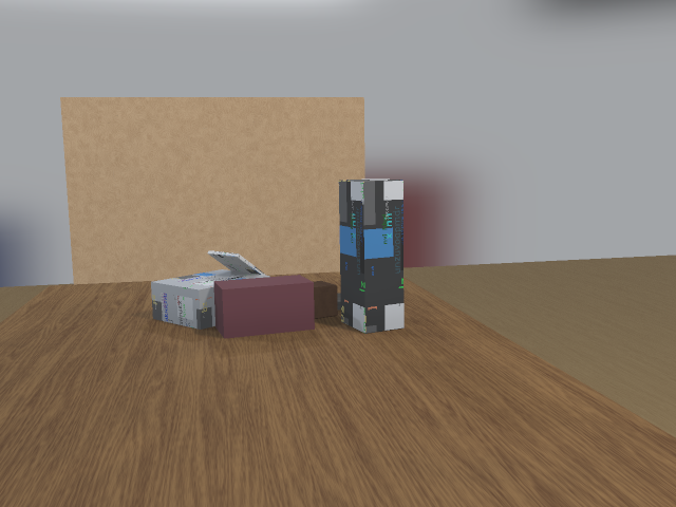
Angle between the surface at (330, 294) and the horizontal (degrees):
90
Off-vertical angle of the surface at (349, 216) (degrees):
0
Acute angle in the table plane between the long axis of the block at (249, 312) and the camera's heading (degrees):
71
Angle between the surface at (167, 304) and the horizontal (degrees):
90
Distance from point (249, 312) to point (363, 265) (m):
0.121
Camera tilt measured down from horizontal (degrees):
8
